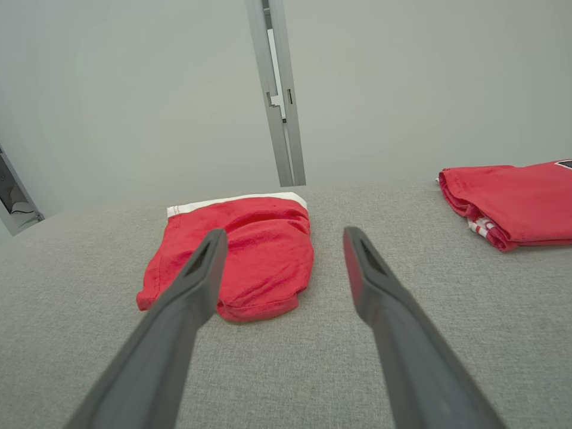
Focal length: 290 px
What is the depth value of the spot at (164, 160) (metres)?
0.887 m.
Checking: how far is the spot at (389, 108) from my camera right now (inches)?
27.9 in.
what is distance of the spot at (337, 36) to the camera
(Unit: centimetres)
65.1 cm.
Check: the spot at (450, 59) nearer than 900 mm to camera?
Yes.
